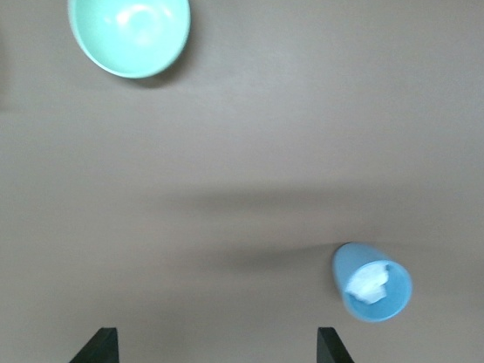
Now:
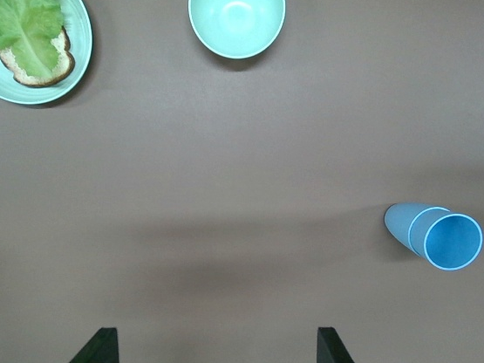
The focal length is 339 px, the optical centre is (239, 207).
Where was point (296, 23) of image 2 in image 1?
[218, 29]
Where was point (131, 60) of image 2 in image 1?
[25, 77]
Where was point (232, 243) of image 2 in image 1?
[154, 283]
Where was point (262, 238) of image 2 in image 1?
[189, 279]
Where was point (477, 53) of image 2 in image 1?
[448, 62]
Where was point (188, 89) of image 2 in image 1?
[93, 110]
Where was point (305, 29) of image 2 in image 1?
[229, 35]
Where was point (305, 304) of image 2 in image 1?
[242, 352]
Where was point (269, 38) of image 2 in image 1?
[176, 51]
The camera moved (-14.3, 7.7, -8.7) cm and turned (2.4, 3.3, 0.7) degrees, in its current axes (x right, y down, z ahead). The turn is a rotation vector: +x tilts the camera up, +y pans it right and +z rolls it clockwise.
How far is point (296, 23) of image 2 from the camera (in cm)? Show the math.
In image 1: (218, 29)
Lens distortion: small
With the camera's turn undone = (218, 29) rotated by (-2.4, -3.3, -0.7) degrees = (197, 46)
Parallax in x = 197 - 296 = -99 px
Pixels from centre = 197 - 239 = -42 px
Depth = (focal length * move right - pixels from centre * move ahead) / parallax = (339 * (-14.3) - (-42) * (-8.7)) / (-99) = (-4847.7 - 365.4) / (-99) = -5213.1 / (-99) = 52.7 cm
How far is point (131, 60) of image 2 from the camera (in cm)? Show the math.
In image 1: (25, 77)
Lens distortion: small
With the camera's turn undone = (25, 77) rotated by (-2.4, -3.3, -0.7) degrees = (-1, 91)
Parallax in x = -1 - 131 = -132 px
Pixels from centre = -1 - 239 = -240 px
Depth = (focal length * move right - pixels from centre * move ahead) / parallax = (339 * (-14.3) - (-240) * (-8.7)) / (-132) = (-4847.7 - 2088) / (-132) = -6935.7 / (-132) = 52.5 cm
